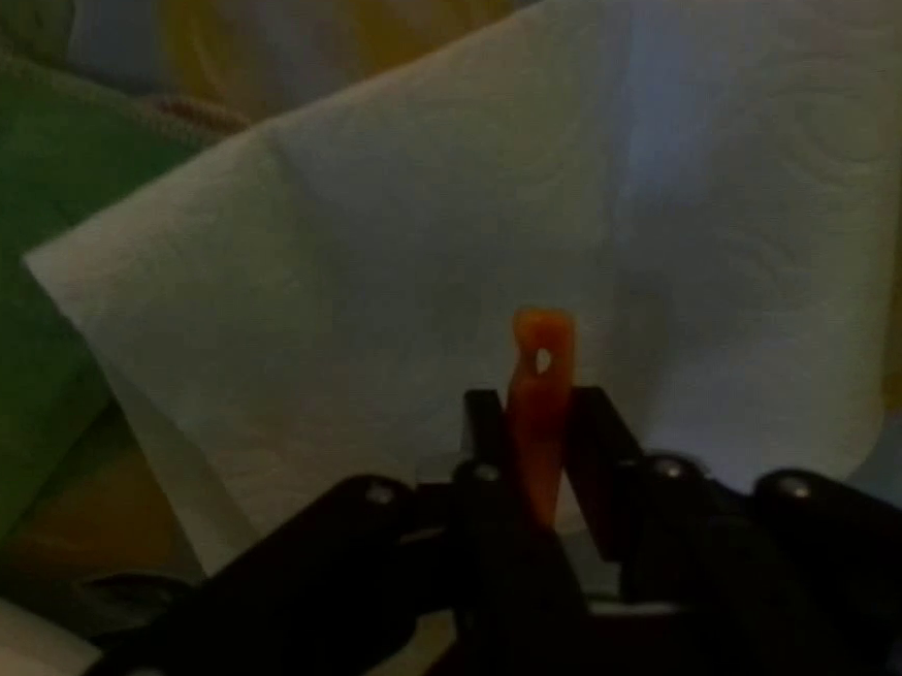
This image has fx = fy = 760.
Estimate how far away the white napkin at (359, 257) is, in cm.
15.6
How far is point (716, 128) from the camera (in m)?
0.159
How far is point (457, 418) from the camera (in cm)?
18.6
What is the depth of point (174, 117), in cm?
15.2
